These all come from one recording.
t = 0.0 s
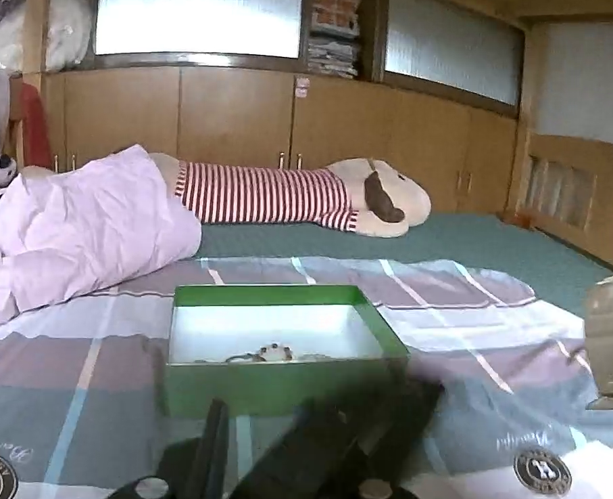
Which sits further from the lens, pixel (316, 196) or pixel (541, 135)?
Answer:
Probably pixel (541, 135).
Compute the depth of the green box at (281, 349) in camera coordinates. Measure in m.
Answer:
It's roughly 0.57 m from the lens.
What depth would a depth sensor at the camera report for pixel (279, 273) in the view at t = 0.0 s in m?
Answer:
I'd say 0.84 m.
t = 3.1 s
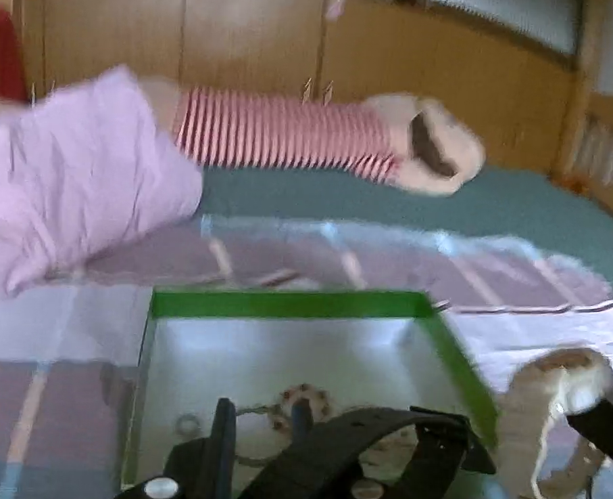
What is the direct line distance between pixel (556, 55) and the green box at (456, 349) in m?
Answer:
Around 1.54 m, point to point.
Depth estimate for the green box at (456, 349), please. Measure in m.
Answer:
Around 0.35 m.
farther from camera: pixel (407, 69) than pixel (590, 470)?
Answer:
Yes.
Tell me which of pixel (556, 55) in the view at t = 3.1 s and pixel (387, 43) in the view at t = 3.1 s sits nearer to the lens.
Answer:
Should be pixel (387, 43) in the view at t = 3.1 s.
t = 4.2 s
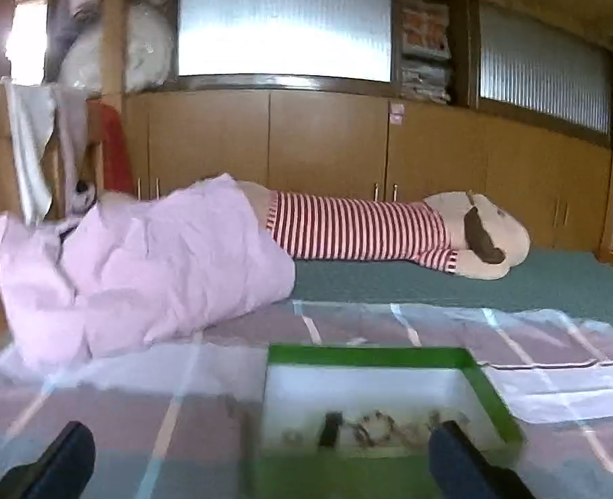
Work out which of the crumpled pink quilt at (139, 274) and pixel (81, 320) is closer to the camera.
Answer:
The nearer one is pixel (81, 320).
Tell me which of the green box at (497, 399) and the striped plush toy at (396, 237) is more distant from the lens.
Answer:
Probably the striped plush toy.
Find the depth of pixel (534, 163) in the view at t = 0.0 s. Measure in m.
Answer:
Pixel (534, 163) in the view at t = 0.0 s sits about 1.65 m away.
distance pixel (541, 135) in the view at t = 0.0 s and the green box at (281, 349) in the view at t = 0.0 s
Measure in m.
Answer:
About 1.61 m.
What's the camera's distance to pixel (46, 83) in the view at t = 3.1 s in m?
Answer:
It's 0.91 m away.
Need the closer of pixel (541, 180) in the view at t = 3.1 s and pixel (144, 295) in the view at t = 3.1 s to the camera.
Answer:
That would be pixel (144, 295) in the view at t = 3.1 s.
